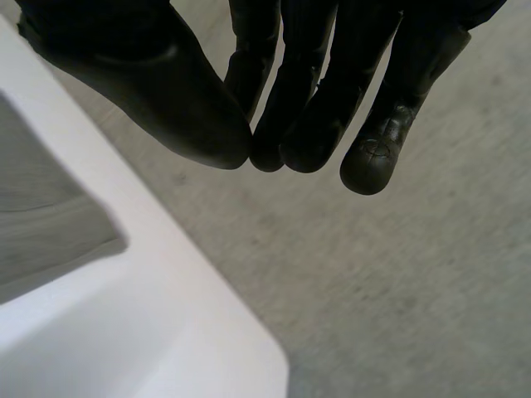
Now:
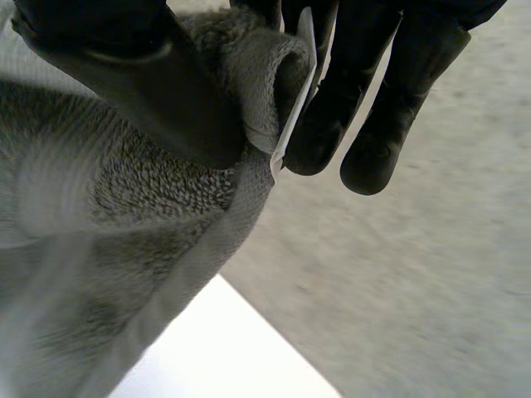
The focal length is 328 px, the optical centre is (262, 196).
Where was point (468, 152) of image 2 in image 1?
[438, 122]
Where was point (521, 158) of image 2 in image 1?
[485, 135]
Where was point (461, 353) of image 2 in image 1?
[398, 315]
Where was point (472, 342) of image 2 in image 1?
[409, 305]
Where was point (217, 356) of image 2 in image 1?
[159, 296]
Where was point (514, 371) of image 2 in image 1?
[440, 333]
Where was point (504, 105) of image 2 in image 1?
[480, 80]
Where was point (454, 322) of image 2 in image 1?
[396, 285]
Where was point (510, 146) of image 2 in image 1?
[477, 121]
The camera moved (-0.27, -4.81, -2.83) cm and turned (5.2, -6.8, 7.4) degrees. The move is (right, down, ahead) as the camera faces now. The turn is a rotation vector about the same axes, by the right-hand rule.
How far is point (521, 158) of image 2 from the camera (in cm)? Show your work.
Match in image 1: (485, 135)
Lens distortion: small
Without the rotation = (485, 135) rotated by (-5.2, 6.8, -7.4) degrees = (533, 128)
Parallax in y = 128 - 158 = -30 px
Pixels from centre = 128 - 196 = -68 px
Depth = (focal length · move down - pixels from centre · move ahead) / parallax = (328 · (-4.81) - (-68) · (-2.83)) / (-30) = (-1577.68 - 192.44) / (-30) = -1770.12 / (-30) = 59.0 cm
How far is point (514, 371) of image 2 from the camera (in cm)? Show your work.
Match in image 1: (440, 333)
Lens distortion: small
Without the rotation = (440, 333) rotated by (-5.2, 6.8, -7.4) degrees = (524, 352)
Parallax in y = 352 - 371 = -19 px
Pixels from centre = 352 - 196 = 156 px
Depth = (focal length · move down - pixels from centre · move ahead) / parallax = (328 · (-4.81) - 156 · (-2.83)) / (-19) = (-1577.68 - (-441.48)) / (-19) = -1136.2 / (-19) = 59.8 cm
